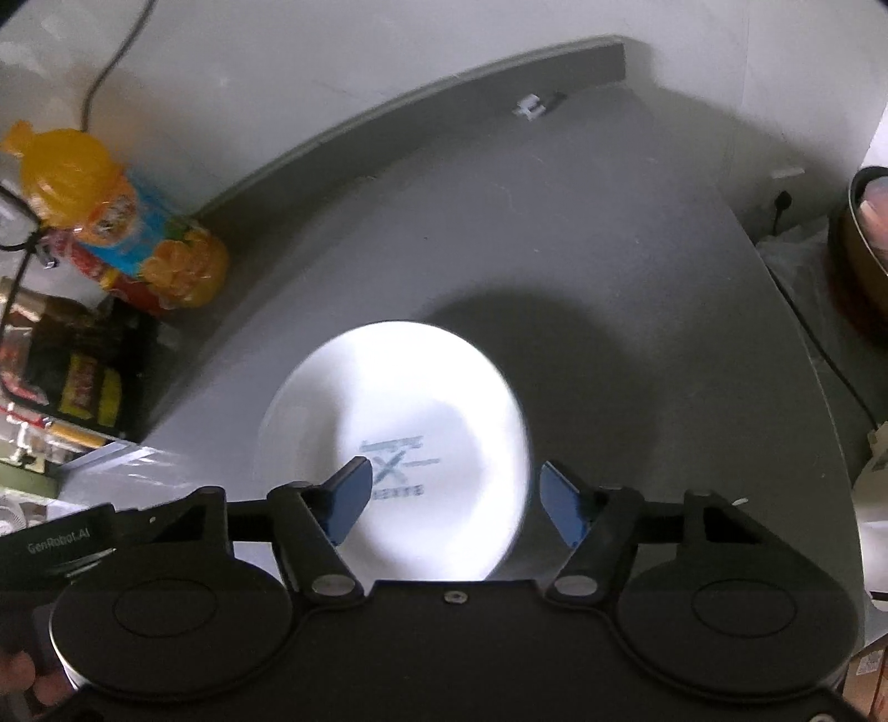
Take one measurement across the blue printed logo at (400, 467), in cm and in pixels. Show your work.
Real size ≈ 3.4 cm
Endpoints: (397, 439), (404, 497)
Apparent size = √((404 − 397)² + (497 − 439)²) = 58 px
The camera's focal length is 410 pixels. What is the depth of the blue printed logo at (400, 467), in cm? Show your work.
Depth = focal length × real size / apparent size = 410 × 3.4 / 58 = 24.0 cm
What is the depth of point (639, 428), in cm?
20.2
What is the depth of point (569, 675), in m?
0.04
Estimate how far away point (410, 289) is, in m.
0.28
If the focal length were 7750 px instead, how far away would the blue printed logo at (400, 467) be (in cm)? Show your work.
Depth = focal length × real size / apparent size = 7750 × 3.4 / 58 = 454.3 cm
